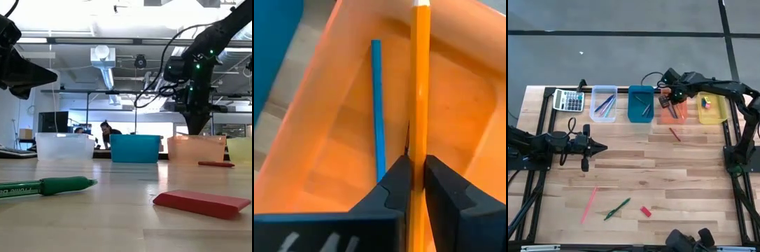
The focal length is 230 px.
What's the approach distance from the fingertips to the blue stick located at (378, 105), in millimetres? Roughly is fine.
68
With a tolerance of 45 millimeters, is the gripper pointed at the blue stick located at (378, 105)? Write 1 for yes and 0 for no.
1
